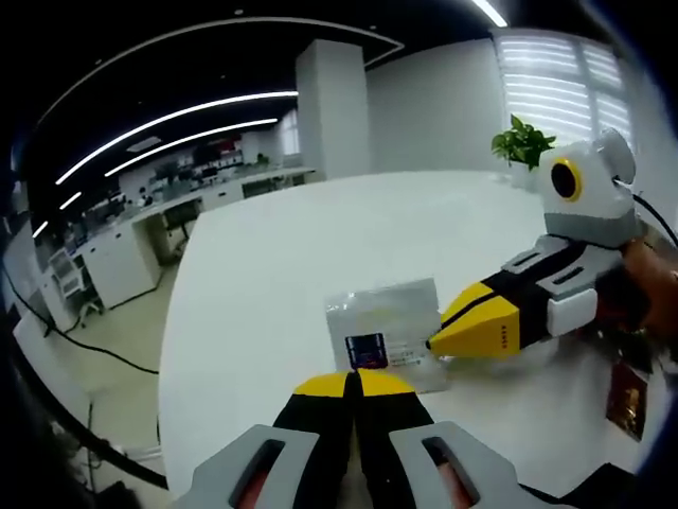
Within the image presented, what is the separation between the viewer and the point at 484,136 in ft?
6.007

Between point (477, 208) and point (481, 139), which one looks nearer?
point (477, 208)

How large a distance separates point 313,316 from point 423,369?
0.299 feet

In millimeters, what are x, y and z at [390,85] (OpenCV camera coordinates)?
(605, -2703, 2460)

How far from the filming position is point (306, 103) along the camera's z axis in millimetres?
2205

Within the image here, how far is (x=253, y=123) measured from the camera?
379.7 cm

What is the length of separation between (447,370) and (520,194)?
83.0cm

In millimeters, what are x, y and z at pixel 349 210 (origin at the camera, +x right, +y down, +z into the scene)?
(-1, -112, 425)

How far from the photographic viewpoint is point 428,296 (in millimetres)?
107

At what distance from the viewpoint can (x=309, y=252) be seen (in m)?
0.268

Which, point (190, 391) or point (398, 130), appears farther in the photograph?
point (398, 130)

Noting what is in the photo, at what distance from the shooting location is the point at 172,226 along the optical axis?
2107 mm

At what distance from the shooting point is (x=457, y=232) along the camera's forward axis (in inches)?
11.70

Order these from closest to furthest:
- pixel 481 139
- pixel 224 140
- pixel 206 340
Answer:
pixel 206 340 < pixel 481 139 < pixel 224 140

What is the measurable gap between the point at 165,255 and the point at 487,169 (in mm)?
3903

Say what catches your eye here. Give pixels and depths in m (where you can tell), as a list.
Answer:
- clear sachet (387, 331)
- white table (275, 265): 0.246 m

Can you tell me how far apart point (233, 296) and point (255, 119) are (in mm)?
5324

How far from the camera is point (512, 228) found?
0.307m
